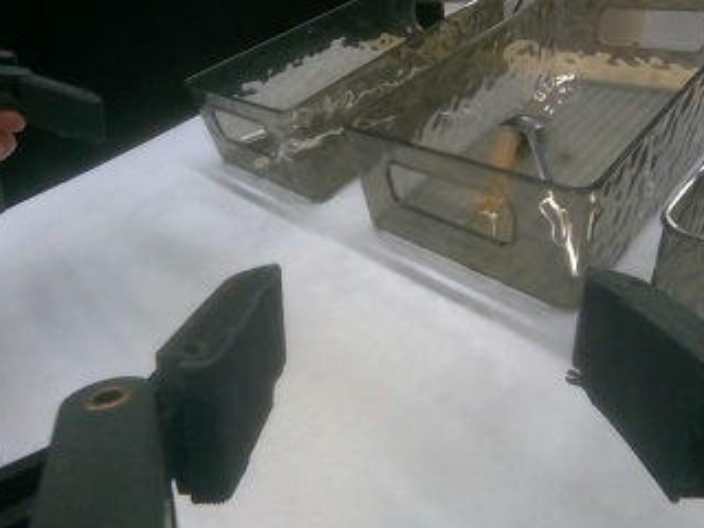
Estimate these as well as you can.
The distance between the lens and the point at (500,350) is 231 mm.
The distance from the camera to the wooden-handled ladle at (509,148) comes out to 328 mm.
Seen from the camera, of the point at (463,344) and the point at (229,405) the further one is the point at (463,344).
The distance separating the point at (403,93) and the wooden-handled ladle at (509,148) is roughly 85 mm.
